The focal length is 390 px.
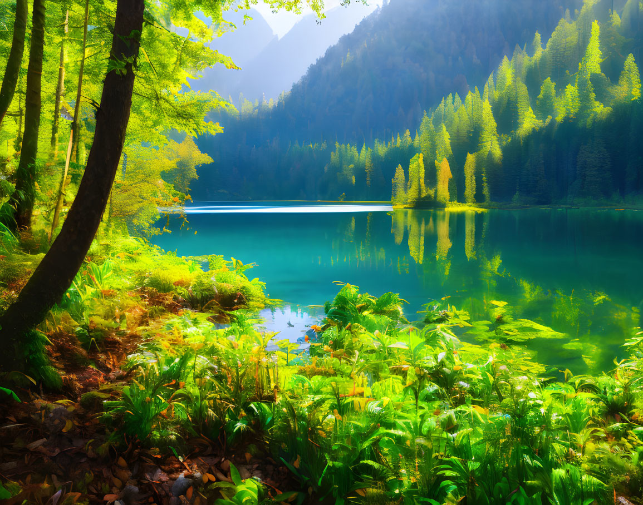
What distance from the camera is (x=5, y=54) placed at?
6582mm

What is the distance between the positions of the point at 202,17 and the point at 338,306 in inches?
214

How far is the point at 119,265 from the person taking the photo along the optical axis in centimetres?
688

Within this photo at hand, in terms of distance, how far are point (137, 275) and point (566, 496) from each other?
722 centimetres

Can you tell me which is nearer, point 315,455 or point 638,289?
point 315,455

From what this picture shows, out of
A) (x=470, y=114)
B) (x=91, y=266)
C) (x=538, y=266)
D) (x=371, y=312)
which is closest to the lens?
(x=91, y=266)

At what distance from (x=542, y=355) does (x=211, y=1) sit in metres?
6.84

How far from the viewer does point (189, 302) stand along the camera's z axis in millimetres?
7551

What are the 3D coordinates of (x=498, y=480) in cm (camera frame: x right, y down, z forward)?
(111, 143, 243)

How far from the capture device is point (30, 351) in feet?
9.77

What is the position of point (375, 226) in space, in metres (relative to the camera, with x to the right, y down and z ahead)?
(4.19, -2.01, 30.19)

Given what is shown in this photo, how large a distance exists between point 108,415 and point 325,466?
156cm

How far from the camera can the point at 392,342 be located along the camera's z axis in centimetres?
488

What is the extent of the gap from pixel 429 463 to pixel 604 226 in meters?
34.4

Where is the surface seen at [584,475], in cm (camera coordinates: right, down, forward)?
(163, 138, 241)

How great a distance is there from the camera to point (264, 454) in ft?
9.52

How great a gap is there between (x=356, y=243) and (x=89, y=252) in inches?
582

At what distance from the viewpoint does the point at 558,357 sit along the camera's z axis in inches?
246

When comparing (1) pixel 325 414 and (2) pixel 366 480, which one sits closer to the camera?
(2) pixel 366 480

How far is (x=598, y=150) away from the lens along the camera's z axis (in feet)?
185

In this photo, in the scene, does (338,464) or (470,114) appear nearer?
(338,464)

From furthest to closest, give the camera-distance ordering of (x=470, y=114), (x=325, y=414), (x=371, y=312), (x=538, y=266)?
(x=470, y=114) → (x=538, y=266) → (x=371, y=312) → (x=325, y=414)

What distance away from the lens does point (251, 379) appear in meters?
3.33
